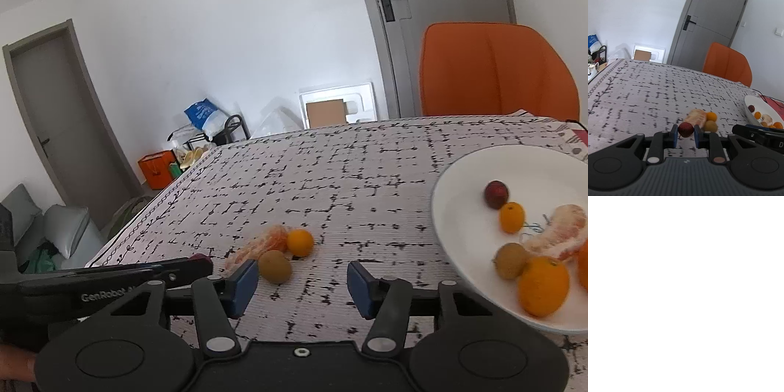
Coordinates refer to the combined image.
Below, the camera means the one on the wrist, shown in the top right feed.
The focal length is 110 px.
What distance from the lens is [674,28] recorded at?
134.2cm

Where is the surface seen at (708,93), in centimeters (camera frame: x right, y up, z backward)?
(6.6, 1.2, -33.7)

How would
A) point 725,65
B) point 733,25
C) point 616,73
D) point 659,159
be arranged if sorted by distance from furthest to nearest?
point 733,25
point 725,65
point 616,73
point 659,159

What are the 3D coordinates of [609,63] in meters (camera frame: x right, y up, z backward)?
(-0.297, 0.134, -0.346)

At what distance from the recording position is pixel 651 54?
1.482 m

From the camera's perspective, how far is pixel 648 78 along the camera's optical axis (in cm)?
30.7

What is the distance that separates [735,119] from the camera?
273mm

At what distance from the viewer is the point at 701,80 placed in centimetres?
40.1

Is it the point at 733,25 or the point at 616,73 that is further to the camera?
the point at 733,25

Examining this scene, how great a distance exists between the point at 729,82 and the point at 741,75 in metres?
0.404

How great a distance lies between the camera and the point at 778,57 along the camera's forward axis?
2.501 ft

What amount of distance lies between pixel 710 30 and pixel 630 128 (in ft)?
5.526

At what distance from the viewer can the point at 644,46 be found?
140.8cm

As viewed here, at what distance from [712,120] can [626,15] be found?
1.719 m

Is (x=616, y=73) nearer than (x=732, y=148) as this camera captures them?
No

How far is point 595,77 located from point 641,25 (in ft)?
4.664

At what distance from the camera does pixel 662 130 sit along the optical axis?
18.5 cm
